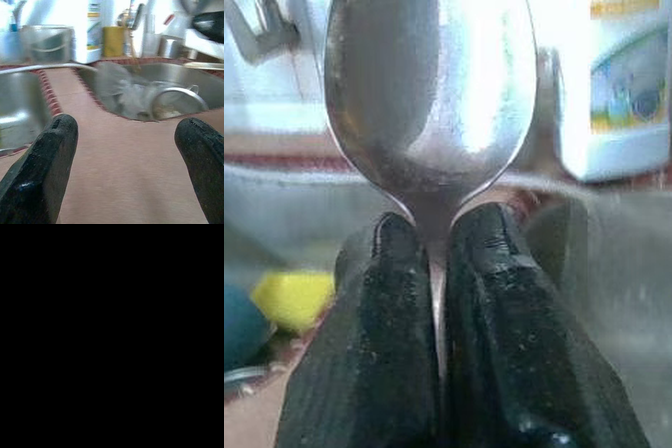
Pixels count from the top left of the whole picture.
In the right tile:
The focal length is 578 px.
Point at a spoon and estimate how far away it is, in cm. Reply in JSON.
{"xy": [429, 34], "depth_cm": 11.2}
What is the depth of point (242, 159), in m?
0.618
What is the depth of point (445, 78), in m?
0.112
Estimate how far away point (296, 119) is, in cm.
65.4
